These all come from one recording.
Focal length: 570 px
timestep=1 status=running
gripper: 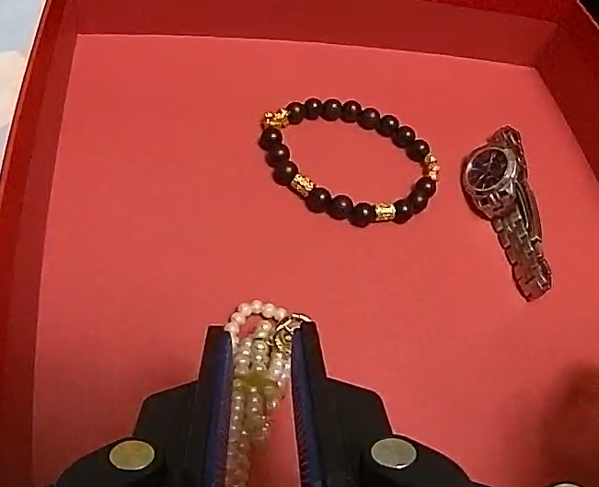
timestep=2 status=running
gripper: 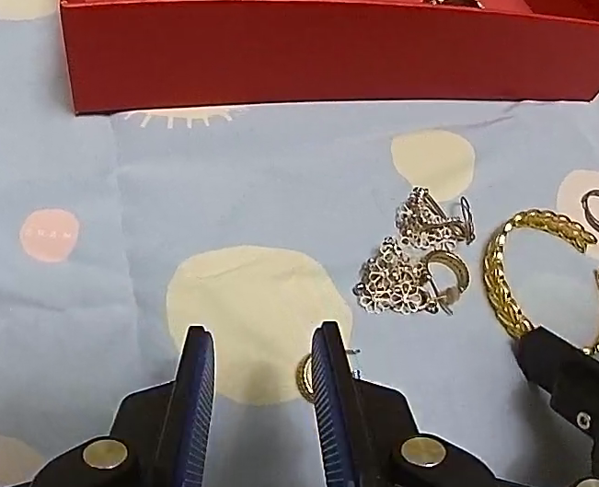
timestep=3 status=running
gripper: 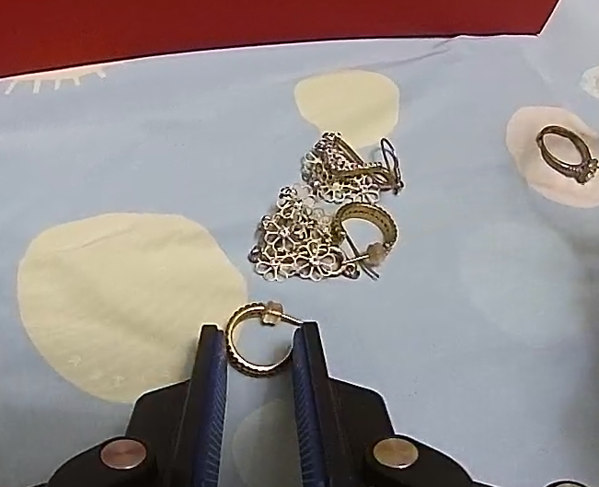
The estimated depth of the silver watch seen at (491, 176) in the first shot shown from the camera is 214mm.
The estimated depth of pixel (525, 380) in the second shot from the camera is 172mm.
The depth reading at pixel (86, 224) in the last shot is 137mm.
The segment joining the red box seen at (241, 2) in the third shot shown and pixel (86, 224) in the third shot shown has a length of 83mm.
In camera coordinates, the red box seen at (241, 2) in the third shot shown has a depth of 165mm.
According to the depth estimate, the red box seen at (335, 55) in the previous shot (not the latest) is 191mm from the camera.
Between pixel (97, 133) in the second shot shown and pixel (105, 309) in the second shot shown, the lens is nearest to pixel (105, 309) in the second shot shown.
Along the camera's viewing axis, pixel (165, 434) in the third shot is 88mm out.
